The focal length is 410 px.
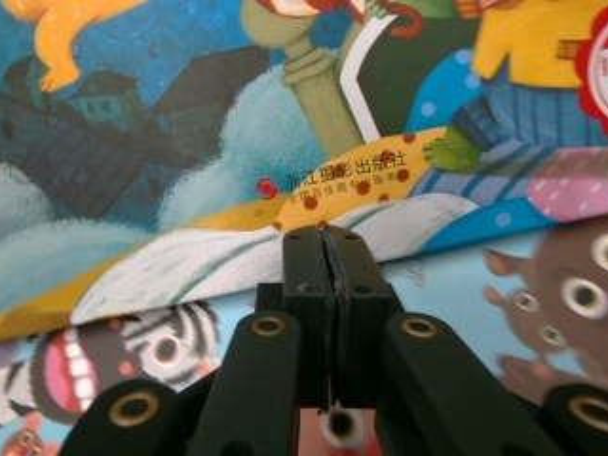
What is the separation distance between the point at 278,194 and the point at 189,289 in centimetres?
3.7

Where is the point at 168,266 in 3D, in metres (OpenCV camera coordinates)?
(-0.036, 0.010, 0.107)

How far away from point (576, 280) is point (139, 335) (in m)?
0.115

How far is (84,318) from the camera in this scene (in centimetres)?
11.2

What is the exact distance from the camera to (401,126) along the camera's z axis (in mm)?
105

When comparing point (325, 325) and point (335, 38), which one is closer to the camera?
point (325, 325)

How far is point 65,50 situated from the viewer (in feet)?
0.330

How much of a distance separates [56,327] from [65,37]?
0.079m

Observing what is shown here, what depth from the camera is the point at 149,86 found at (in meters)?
0.102

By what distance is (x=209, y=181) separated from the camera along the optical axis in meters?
0.105

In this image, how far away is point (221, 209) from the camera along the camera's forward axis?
106mm

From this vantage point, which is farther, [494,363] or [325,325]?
[494,363]

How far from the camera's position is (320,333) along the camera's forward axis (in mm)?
68

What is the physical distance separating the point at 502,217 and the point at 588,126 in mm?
29

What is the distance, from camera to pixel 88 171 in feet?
0.338

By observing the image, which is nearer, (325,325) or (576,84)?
(325,325)

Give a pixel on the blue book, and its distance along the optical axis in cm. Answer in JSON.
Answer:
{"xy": [160, 122], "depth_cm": 10.3}

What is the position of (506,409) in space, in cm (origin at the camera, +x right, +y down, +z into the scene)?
(2.3, 2.1, 4.8)
